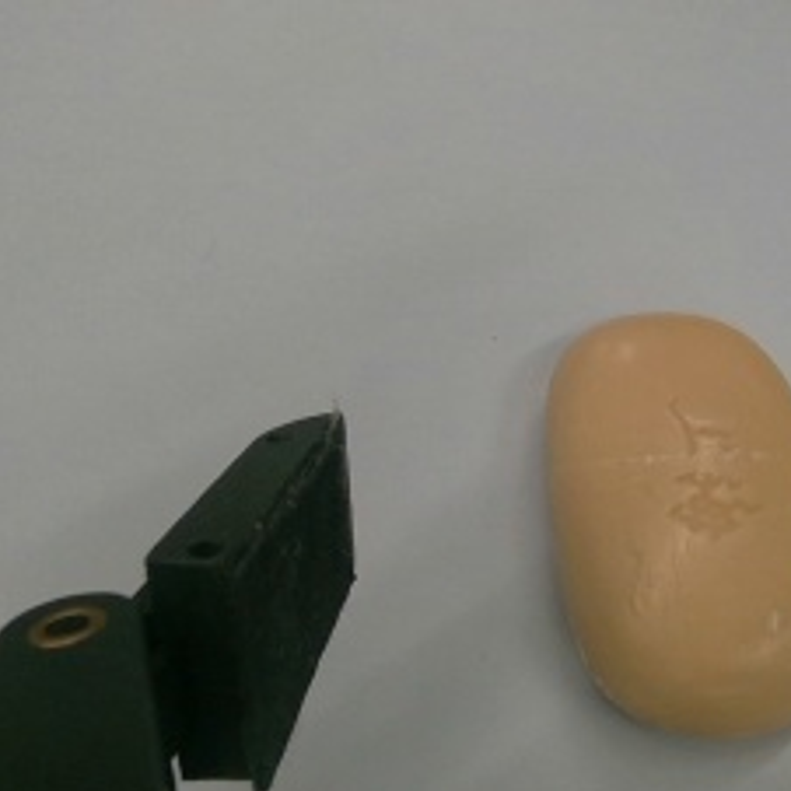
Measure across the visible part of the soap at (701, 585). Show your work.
Physical size ≈ 8.9 cm
Opposite edges: (658, 314), (725, 736)
Size in pixels = √((725 - 658)² + (736 - 314)²) = 427 px
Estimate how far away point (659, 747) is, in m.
0.144
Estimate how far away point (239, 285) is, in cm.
19.9
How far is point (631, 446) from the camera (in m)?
0.152
